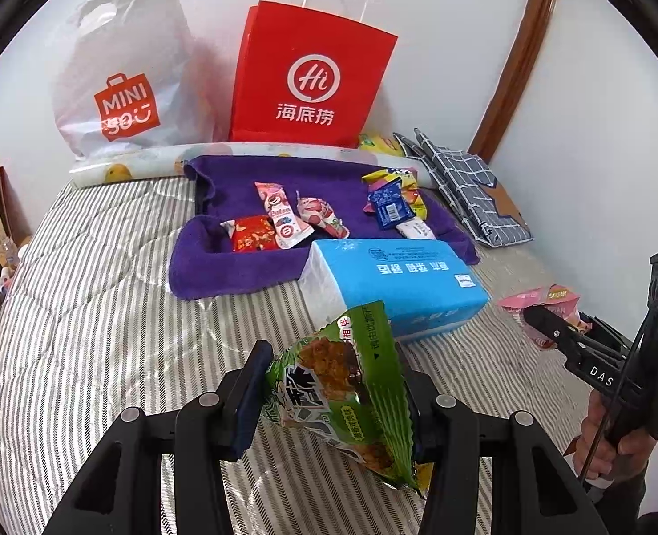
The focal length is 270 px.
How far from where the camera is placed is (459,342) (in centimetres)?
25.3

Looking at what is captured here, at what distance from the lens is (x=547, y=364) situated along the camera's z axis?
0.263m

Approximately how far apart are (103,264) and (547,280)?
0.719m

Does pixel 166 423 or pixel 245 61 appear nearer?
pixel 166 423

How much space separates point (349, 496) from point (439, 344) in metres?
0.165

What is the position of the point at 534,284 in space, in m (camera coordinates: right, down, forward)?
(0.381, 0.027, 0.402)

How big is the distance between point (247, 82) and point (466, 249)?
1.321 feet

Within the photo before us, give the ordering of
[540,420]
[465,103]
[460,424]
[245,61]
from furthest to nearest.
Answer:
1. [465,103]
2. [245,61]
3. [540,420]
4. [460,424]

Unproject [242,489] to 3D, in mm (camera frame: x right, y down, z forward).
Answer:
(-53, 134, 119)

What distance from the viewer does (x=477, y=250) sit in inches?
16.18

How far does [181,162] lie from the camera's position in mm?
313

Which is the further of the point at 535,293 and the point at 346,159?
the point at 346,159

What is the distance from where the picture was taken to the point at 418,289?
20.3 cm

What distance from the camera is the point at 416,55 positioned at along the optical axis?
1.492 ft

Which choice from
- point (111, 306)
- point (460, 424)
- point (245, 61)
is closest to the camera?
point (460, 424)

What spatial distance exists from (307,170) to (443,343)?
301 mm

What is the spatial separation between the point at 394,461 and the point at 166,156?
15.62 inches

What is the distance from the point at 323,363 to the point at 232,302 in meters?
0.163

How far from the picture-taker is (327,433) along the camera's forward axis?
0.081 meters

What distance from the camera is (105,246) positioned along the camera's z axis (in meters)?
0.219

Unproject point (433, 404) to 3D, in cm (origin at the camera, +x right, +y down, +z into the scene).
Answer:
(3.1, 4.0, 7.0)

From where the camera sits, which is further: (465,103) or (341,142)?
(465,103)

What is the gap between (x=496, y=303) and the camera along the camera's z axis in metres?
0.321
